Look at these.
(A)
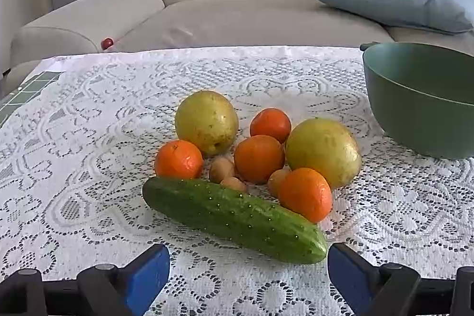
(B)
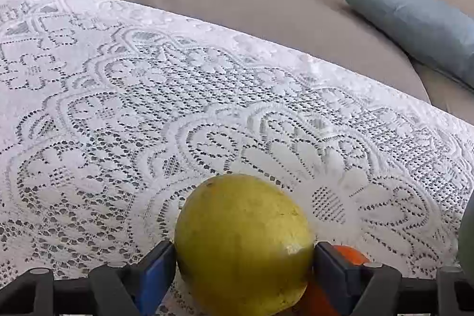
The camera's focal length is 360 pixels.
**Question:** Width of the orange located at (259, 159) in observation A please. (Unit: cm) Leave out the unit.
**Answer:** 4.5

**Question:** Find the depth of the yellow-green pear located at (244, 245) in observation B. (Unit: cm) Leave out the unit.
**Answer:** 12.7

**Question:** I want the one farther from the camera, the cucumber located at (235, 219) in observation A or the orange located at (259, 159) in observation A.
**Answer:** orange

